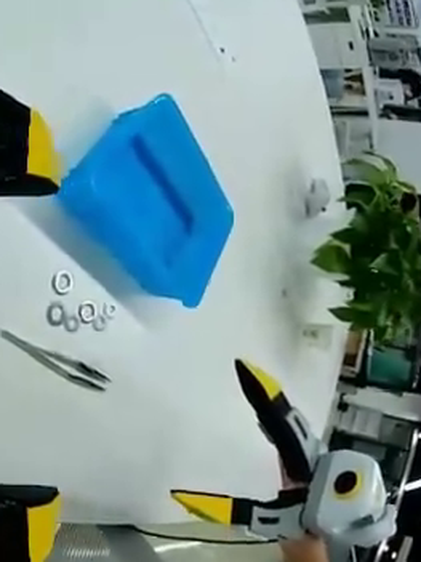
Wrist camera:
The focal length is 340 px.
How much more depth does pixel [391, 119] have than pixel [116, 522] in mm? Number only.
2928
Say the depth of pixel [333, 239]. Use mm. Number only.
632
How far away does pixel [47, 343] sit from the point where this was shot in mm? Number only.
236
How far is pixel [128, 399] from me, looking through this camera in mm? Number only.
322
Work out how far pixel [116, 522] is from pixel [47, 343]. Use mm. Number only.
238
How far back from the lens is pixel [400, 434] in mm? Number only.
4972
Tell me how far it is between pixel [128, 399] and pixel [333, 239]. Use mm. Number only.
493
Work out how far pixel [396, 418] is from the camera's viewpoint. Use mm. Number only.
5167
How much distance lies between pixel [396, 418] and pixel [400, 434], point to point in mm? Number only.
322
